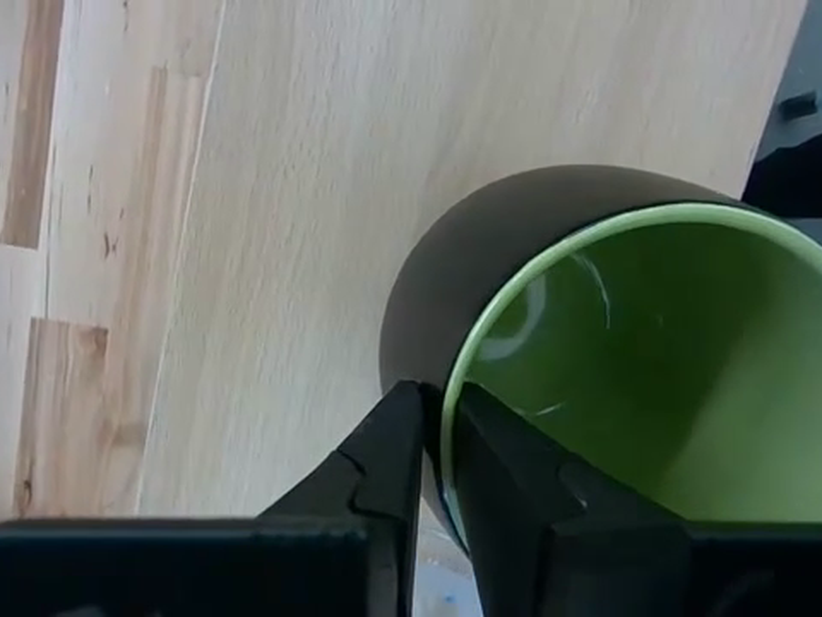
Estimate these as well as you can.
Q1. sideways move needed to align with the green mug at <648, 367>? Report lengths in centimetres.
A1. right: 6.1 centimetres

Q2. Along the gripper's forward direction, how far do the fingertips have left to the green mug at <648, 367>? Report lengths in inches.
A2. 1.8 inches

